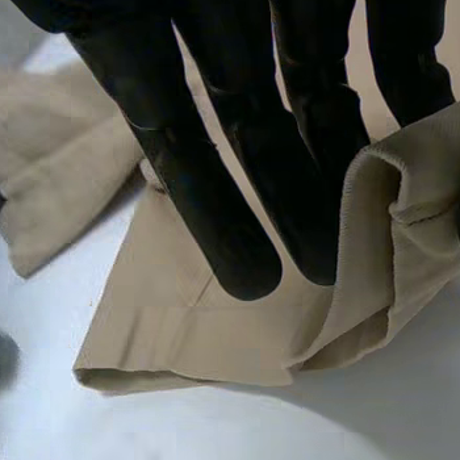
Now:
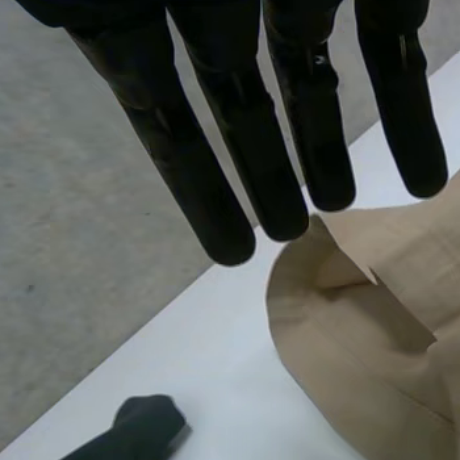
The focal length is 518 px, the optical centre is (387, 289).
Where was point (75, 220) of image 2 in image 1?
out of view
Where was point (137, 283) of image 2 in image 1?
out of view
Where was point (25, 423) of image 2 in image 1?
out of view
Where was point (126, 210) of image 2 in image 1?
out of view
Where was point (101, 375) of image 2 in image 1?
out of view
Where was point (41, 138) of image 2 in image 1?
out of view
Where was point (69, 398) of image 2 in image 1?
out of view
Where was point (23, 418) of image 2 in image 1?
out of view
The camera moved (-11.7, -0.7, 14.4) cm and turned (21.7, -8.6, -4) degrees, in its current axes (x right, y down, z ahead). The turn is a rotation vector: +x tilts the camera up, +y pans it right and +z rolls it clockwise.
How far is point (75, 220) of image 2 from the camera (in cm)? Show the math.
Same point in image 1: out of view, so can't triangulate
Estimated depth ≈ 50.5 cm
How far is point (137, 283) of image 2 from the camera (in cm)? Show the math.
Same point in image 1: out of view, so can't triangulate
Estimated depth ≈ 54.8 cm
